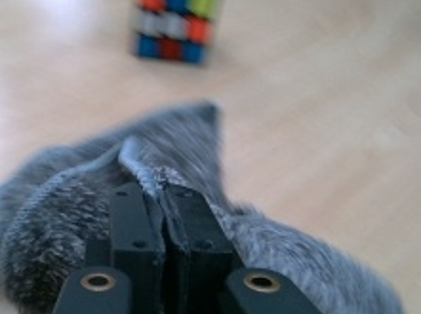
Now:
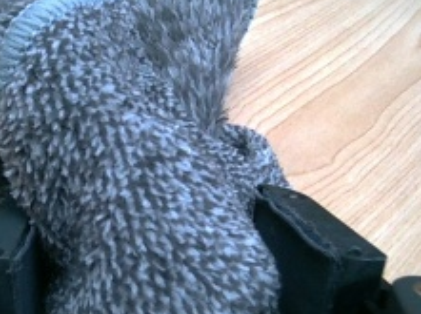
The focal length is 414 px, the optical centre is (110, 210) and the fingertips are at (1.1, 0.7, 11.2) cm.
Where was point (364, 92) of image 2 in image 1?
[325, 192]
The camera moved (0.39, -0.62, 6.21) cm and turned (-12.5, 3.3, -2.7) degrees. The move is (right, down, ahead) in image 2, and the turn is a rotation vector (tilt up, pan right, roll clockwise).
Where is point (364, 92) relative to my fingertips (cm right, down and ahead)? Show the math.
In image 1: (325, 192)
Lens distortion: small
With the camera's turn undone = (325, 192) rotated by (12.5, -3.3, 2.7) degrees = (304, 111)
Disparity in x = 304 - 364 = -60 px
Pixels from centre = 304 - 110 = 194 px
Depth = (focal length * move right - pixels from centre * move ahead) / disparity = (414 * 0.39 - 194 * 6.21) / (-60) = (161.46 - 1204.74) / (-60) = -1043.28 / (-60) = 17.4 cm
Right of the camera ~ 10.9 cm
Down from the camera ~ -5.0 cm
From the fingertips = (right, down, depth) - fingertips = (10.9, -5.0, 17.4) - (1.1, 0.7, 11.2) = (9.8, -5.7, 6.2) cm
Would the fingertips close on that exact spot? no
